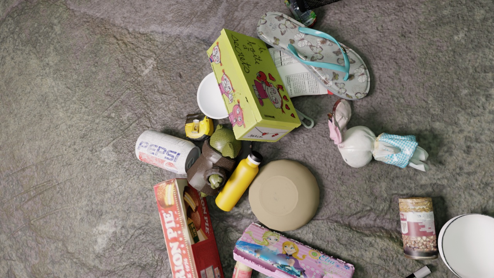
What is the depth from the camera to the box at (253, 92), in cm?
71.6
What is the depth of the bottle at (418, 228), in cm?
64.1
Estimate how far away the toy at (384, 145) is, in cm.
67.6
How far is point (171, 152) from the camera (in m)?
0.776
